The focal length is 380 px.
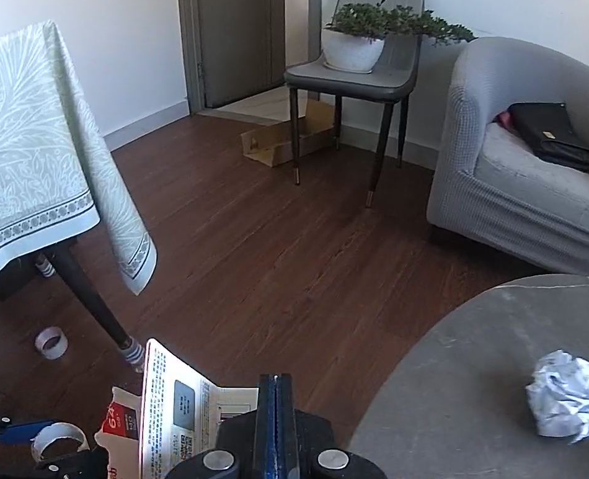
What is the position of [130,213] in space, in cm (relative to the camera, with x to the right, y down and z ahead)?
(-23.4, -4.1, 51.2)

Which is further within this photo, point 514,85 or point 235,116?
point 235,116

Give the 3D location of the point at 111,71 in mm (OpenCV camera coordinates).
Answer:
(-909, -891, 1657)

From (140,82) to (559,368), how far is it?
2.152 meters

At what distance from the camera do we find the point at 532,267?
1.097m

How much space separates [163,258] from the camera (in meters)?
1.098

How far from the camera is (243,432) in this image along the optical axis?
0.088m

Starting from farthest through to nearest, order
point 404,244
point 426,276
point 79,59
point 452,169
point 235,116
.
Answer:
point 235,116, point 79,59, point 404,244, point 426,276, point 452,169

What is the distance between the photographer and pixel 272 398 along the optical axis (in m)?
0.099

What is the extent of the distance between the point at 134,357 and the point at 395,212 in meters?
0.972

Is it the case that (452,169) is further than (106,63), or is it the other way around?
(106,63)

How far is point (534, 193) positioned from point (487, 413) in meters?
0.855

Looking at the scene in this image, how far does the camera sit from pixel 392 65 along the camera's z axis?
132.4cm

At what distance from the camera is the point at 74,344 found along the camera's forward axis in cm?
82.3

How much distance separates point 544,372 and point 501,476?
0.204ft

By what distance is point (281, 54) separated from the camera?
2596 mm

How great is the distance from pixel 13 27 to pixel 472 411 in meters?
1.902

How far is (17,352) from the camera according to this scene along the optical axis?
2.567 ft

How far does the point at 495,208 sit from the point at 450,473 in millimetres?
910

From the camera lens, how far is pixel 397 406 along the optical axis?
0.614ft

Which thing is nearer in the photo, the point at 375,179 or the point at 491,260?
the point at 491,260

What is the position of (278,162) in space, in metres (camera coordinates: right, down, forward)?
(-0.067, -0.325, 1.578)

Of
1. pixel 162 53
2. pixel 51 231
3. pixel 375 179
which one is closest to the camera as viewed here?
pixel 51 231
